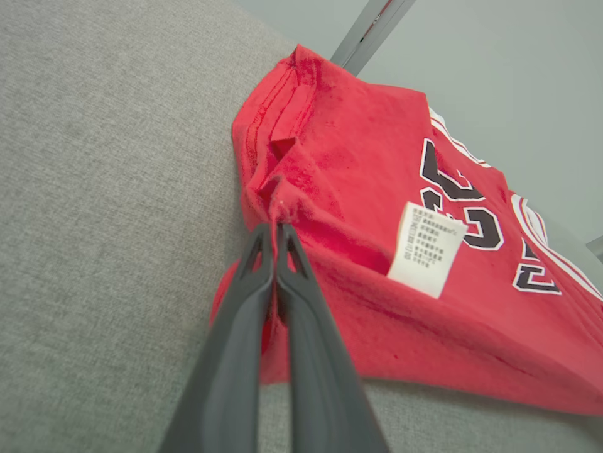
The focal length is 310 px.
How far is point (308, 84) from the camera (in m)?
0.264
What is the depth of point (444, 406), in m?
0.160
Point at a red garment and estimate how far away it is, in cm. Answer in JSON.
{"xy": [343, 140], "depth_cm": 23.0}
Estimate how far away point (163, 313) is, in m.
0.121
